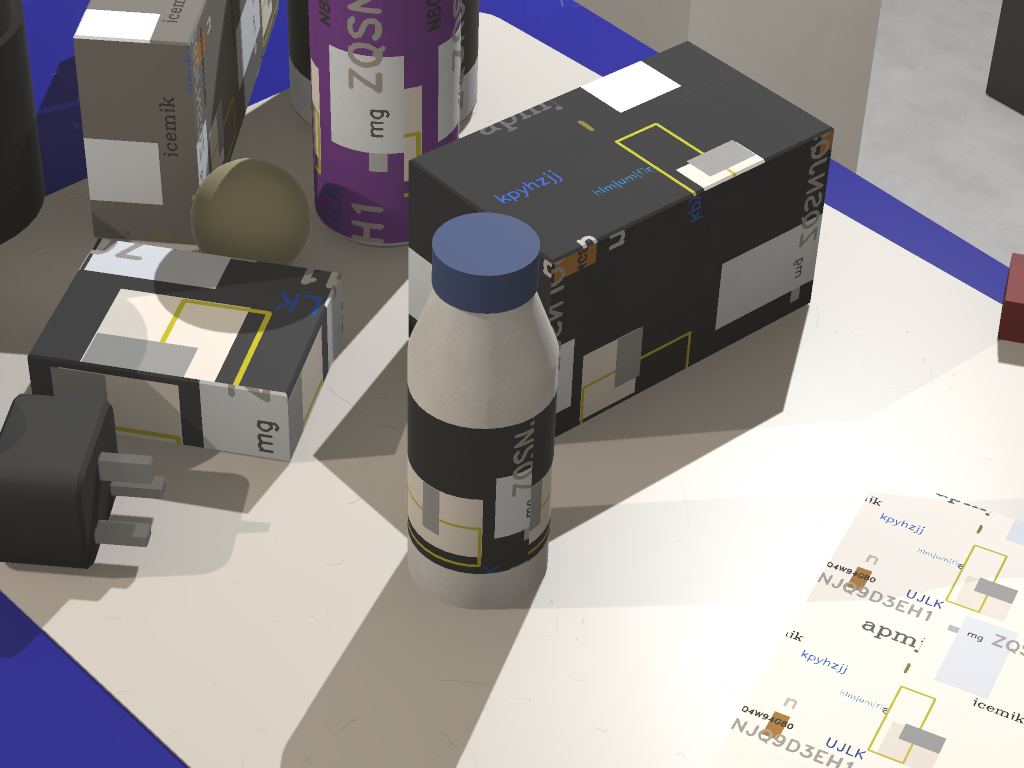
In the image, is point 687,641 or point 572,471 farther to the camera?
point 572,471

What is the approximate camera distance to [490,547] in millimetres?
677

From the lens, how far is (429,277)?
0.767m

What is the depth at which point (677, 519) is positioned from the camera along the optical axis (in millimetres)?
727

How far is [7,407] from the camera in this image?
76.0 centimetres

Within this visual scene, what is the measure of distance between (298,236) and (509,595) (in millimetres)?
175

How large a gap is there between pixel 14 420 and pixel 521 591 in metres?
0.163

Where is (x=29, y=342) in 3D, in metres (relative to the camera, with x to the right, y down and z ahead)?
(-0.166, -0.014, 0.787)

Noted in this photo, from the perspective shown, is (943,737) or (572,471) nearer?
(943,737)

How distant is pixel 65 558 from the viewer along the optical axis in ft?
2.276

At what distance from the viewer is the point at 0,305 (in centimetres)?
80.3

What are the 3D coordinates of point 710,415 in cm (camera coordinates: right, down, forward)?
(6.7, 1.1, 76.8)

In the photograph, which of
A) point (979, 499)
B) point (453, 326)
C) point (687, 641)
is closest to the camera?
point (453, 326)

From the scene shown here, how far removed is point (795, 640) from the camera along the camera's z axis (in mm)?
687

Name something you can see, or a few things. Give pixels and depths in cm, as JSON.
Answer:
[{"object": "ball", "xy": [252, 212], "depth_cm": 79.0}, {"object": "bottle", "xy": [481, 417], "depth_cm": 64.5}]

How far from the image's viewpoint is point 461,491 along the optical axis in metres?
0.664

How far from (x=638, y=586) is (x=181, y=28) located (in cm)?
25.4

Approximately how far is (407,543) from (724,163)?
0.163 metres
